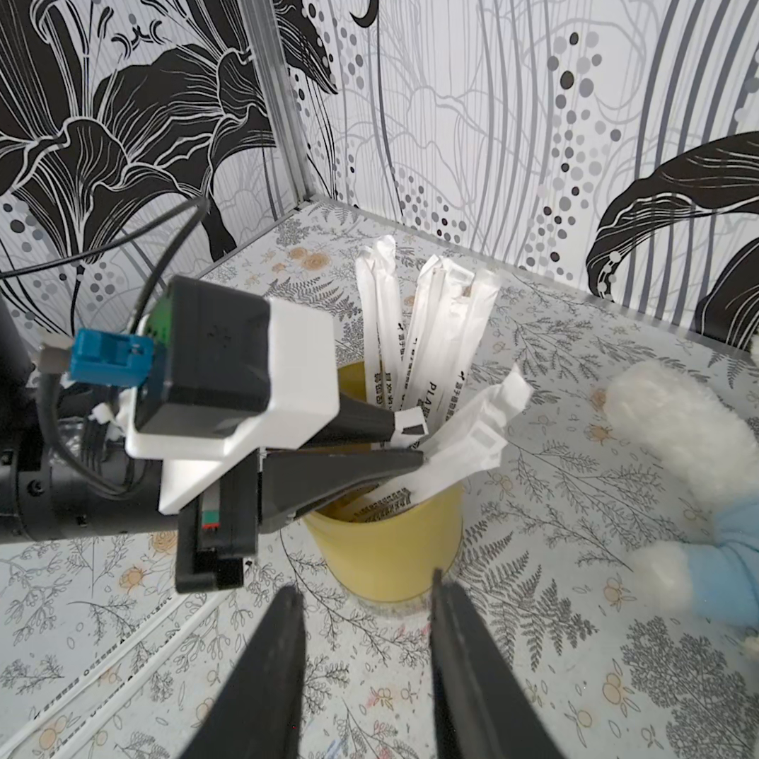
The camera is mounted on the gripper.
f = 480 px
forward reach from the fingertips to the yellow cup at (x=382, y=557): 0.14 m
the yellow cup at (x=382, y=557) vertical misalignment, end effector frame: down 0.15 m
